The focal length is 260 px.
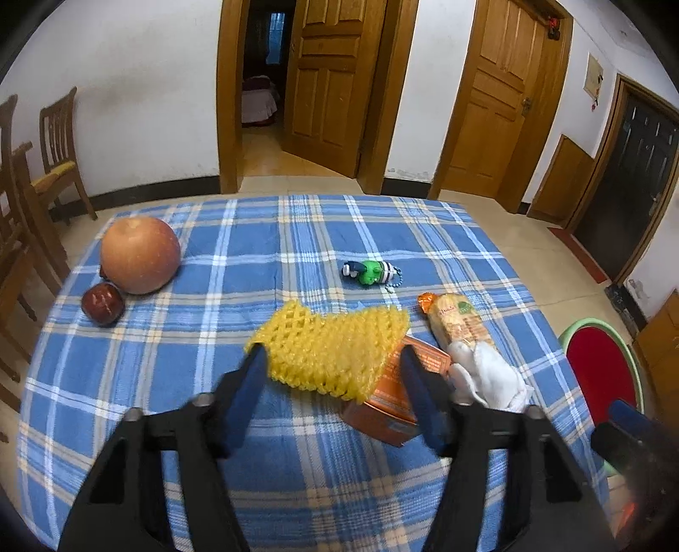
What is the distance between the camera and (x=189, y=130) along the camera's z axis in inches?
42.58

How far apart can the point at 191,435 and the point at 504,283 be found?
0.31m

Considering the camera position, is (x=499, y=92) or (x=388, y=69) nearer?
(x=388, y=69)

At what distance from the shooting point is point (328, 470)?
0.12 metres

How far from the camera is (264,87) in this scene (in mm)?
2592

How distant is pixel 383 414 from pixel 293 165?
1.99 metres

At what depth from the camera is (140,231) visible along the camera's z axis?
166 mm

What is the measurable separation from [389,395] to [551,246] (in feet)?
7.64

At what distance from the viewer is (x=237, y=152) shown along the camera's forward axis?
1311mm

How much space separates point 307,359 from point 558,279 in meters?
1.90

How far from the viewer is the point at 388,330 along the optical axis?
0.13 meters

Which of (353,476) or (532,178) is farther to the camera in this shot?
(532,178)

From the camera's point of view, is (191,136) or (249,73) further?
(249,73)

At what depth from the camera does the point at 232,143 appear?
1.21m

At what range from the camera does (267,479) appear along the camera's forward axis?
114mm

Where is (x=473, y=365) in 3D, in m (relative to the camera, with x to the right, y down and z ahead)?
(0.072, 0.044, 0.118)

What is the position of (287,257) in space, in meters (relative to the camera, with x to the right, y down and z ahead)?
(-0.046, -0.022, 0.244)

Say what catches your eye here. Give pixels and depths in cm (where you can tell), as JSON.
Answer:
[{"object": "white rolled sock", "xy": [488, 378], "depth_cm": 11.4}, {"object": "small dark red fruit", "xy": [102, 304]}, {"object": "cracker packet", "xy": [461, 319], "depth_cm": 18.7}, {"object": "yellow foam fruit net", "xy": [331, 353]}, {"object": "large apple", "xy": [140, 255], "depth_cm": 16.3}, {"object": "orange box", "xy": [391, 408], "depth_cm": 11.4}]
